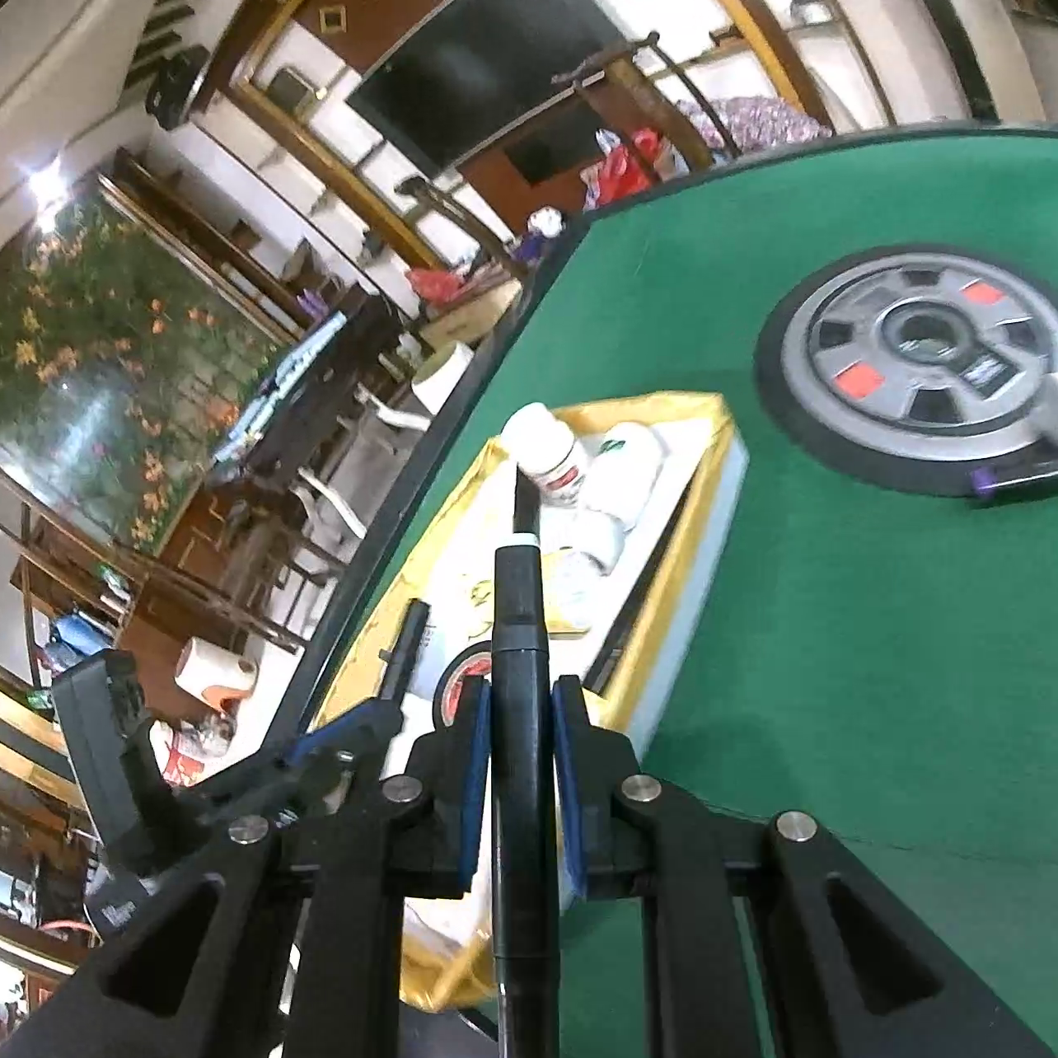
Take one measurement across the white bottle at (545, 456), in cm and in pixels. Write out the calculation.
Real span ≈ 3.6 cm
Edges: (524, 472), (574, 435)
Span in pixels = √((574 − 524)² + (472 − 435)²) = 62 px
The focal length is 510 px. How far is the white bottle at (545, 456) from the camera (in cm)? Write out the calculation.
Depth = focal length × real span ÷ span in pixels = 510 × 3.6 ÷ 62 = 29.6 cm
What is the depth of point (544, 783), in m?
0.10
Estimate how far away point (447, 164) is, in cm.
191.7
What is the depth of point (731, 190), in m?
0.43
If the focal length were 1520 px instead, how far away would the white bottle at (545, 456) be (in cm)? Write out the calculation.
Depth = focal length × real span ÷ span in pixels = 1520 × 3.6 ÷ 62 = 88.3 cm
